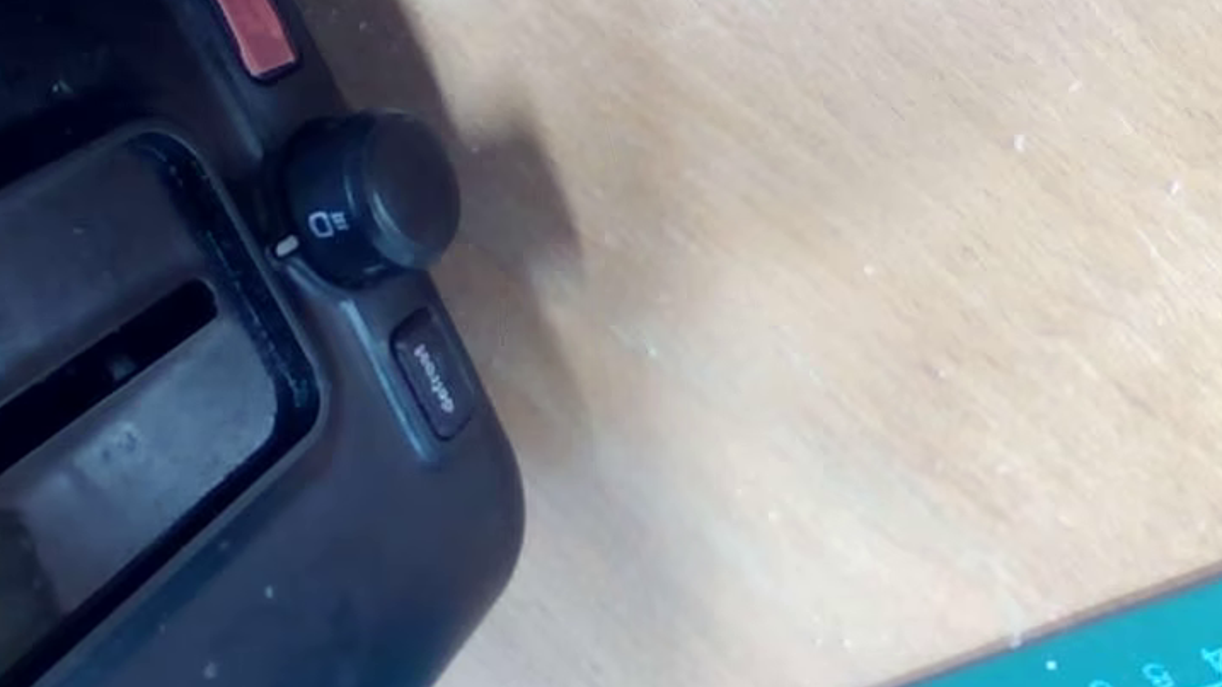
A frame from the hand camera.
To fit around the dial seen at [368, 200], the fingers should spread 4 cm.
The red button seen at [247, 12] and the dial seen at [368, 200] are 5 cm apart.
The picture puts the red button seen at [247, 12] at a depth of 26 cm.
